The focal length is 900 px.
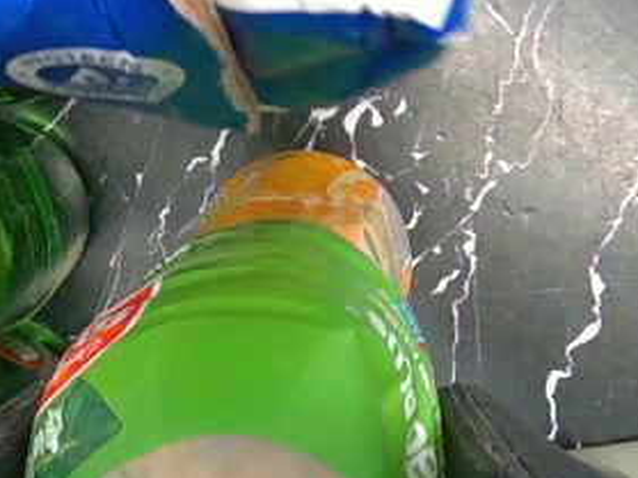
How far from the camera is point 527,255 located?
29.6cm

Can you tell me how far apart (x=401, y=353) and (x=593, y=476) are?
0.110ft

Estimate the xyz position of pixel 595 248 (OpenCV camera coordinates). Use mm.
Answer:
(90, 3, 293)

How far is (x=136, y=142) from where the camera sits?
30.0cm

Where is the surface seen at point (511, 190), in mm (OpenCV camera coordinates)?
(62, -15, 293)

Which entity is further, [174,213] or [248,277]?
[174,213]

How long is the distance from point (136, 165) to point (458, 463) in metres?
0.20

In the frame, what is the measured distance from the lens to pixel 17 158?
25.4 centimetres

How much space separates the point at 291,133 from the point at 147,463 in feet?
0.68

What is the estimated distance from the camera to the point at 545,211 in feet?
0.96

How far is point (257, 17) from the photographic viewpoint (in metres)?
0.07

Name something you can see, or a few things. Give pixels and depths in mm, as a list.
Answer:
- orange drink bottle [241,403]: 100 mm

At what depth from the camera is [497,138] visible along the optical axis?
291 millimetres

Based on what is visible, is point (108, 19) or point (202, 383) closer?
point (108, 19)

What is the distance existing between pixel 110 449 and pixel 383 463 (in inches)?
1.25

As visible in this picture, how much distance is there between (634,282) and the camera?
29.4 centimetres

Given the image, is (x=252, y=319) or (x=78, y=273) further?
(x=78, y=273)

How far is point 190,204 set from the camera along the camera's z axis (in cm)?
30.1
